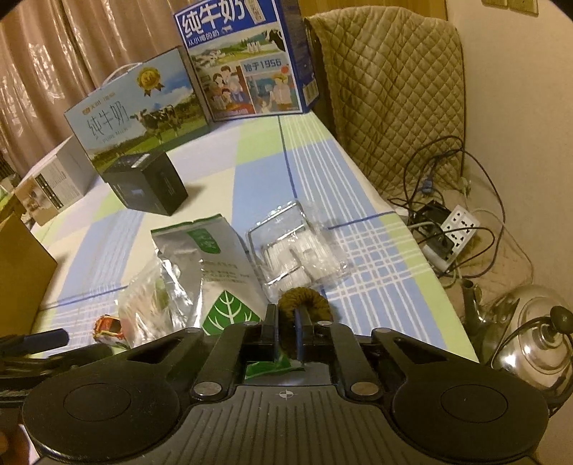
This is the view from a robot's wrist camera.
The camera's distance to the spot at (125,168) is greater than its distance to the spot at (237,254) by 0.07 m.
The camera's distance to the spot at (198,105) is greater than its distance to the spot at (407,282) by 0.26 m.
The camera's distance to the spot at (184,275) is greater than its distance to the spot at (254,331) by 0.12 m.
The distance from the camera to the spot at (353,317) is 0.19 m.
